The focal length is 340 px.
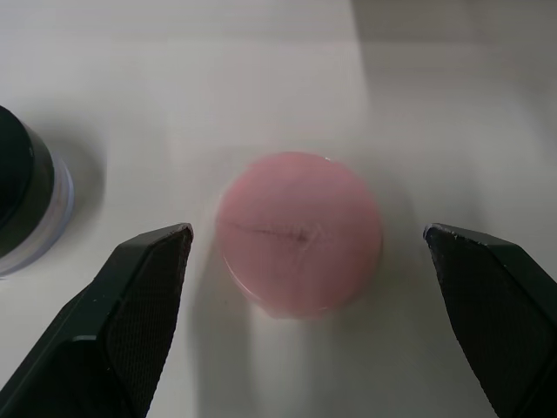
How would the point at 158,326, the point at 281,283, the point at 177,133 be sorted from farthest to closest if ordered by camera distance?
the point at 177,133, the point at 281,283, the point at 158,326

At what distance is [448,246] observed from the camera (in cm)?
8.8

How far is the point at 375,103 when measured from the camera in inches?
5.97

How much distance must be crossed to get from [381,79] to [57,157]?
13.9cm

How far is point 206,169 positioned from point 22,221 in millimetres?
61

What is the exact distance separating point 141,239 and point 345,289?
0.198 feet

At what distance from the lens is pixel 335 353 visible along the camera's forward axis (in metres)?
0.110

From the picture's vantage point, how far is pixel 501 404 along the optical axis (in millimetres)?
66

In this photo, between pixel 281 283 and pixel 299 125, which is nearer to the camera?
pixel 281 283

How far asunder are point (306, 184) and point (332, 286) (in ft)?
0.111

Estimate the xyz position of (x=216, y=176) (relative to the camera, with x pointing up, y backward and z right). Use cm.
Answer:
(1.2, -13.0, -2.3)

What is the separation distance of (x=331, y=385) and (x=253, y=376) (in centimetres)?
2.5

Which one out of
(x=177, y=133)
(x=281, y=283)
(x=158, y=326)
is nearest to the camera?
(x=158, y=326)

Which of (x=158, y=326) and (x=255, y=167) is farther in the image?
(x=255, y=167)

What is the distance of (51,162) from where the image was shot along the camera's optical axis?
4.56 inches

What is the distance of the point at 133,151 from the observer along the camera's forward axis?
0.442 ft

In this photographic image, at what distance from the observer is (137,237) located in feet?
0.268

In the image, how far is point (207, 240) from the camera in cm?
11.9

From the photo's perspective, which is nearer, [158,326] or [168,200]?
[158,326]

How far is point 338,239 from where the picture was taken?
0.107 m

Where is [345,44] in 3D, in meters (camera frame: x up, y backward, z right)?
(0.078, -0.163, 0.033)

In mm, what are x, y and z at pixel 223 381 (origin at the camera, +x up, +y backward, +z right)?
(-54, -106, -17)
